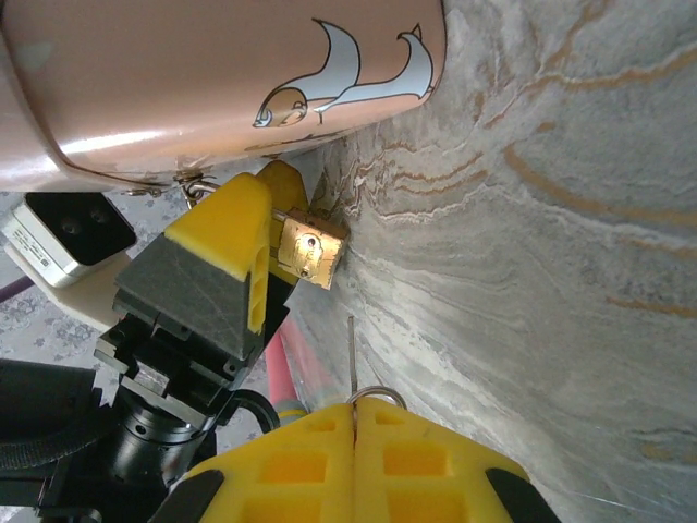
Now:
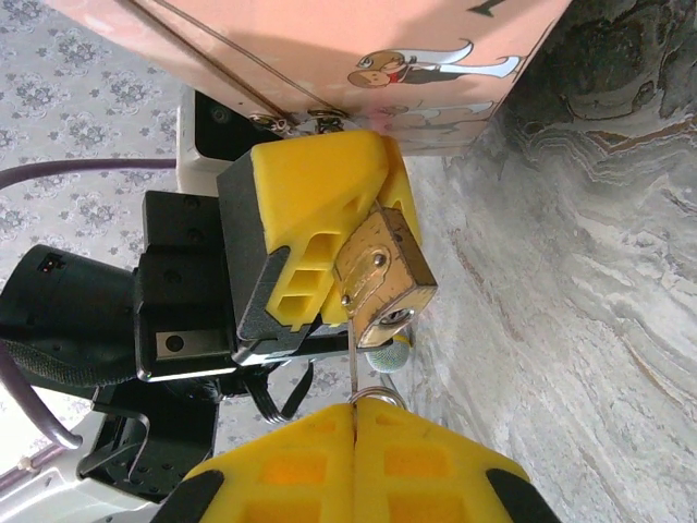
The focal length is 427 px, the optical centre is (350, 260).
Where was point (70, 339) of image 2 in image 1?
moved
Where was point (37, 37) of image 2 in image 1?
out of view
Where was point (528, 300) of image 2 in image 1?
[336, 347]
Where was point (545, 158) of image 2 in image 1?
hidden
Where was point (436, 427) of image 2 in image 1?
on the gripper
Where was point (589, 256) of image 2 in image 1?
[342, 302]
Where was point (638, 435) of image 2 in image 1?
hidden
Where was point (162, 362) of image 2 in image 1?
moved
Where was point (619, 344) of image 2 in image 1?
[369, 366]
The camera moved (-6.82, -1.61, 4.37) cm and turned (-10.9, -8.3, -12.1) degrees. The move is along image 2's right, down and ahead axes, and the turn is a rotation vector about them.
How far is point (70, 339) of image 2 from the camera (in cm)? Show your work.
Match in image 1: it moved, so can't triangulate
Depth by eye ≈ 18.2 cm
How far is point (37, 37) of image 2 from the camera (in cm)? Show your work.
Match in image 1: out of view, so can't triangulate
Depth by eye ≈ 59.1 cm
